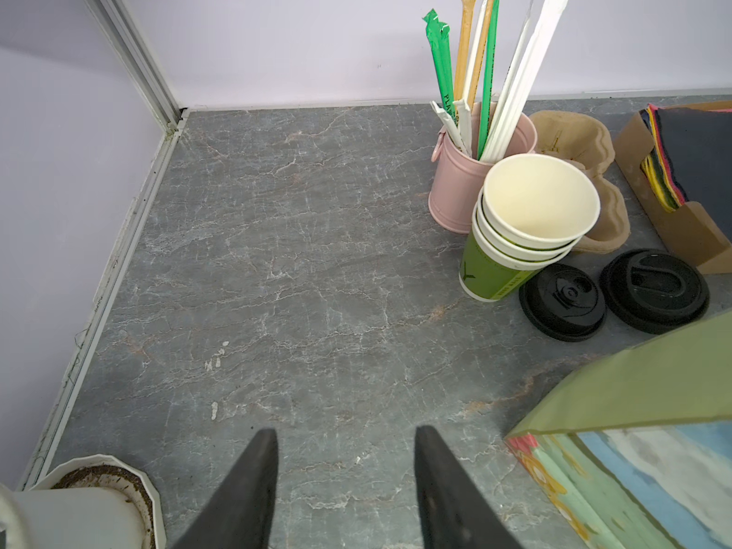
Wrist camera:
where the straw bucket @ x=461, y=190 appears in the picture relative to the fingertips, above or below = above
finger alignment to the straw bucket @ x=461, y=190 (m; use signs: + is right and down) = (+0.147, -0.004)
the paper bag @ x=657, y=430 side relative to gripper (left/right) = right
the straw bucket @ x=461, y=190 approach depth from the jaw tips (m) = 0.301
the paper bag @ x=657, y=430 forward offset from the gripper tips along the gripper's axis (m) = 0.036
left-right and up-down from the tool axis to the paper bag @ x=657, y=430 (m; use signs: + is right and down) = (+0.151, +0.040)
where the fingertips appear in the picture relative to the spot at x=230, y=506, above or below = above
